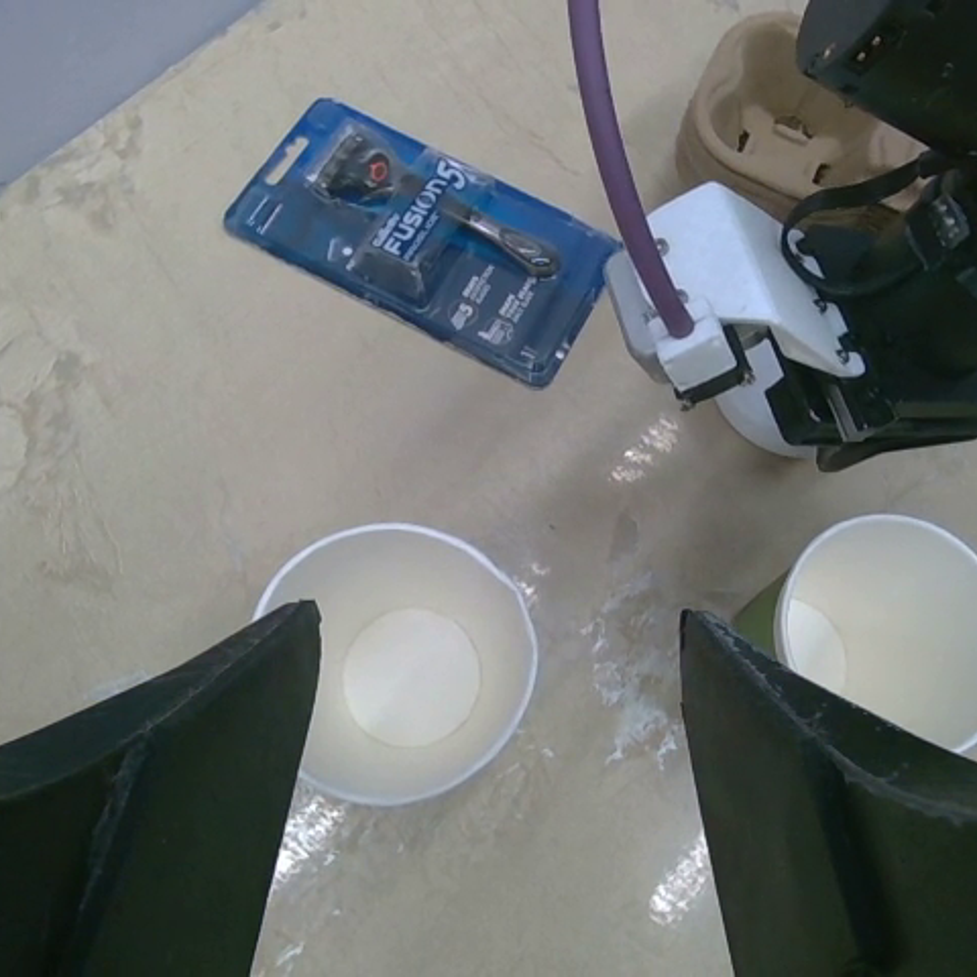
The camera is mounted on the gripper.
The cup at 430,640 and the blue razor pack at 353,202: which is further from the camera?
the blue razor pack
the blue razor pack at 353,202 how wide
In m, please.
It measures about 0.088 metres.
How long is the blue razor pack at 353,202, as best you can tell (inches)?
7.8 inches, roughly.
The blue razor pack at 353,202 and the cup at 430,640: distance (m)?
0.243 metres
